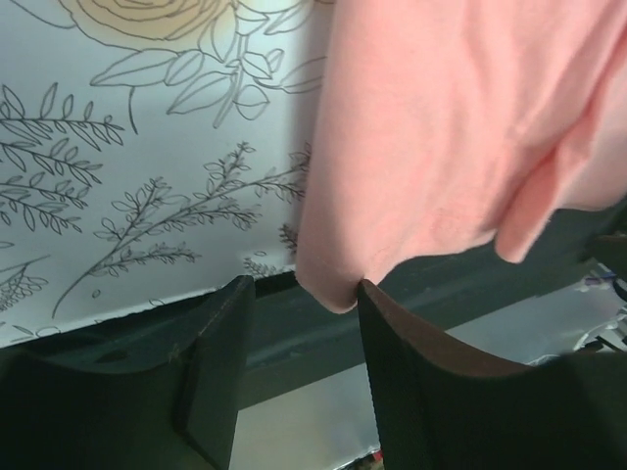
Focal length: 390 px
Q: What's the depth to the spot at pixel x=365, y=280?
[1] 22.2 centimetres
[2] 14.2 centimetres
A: [2]
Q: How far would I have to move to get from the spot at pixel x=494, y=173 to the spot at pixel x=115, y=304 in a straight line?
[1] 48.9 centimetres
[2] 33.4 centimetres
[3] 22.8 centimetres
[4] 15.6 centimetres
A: [4]
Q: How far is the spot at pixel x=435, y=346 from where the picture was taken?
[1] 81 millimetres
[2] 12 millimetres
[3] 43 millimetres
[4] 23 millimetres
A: [1]
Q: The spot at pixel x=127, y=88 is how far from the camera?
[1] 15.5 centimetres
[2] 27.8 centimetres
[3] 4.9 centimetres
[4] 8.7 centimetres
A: [4]
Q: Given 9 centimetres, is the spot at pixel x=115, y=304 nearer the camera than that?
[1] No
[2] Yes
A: [1]
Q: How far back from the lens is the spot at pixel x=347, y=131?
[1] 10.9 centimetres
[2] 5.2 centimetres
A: [1]
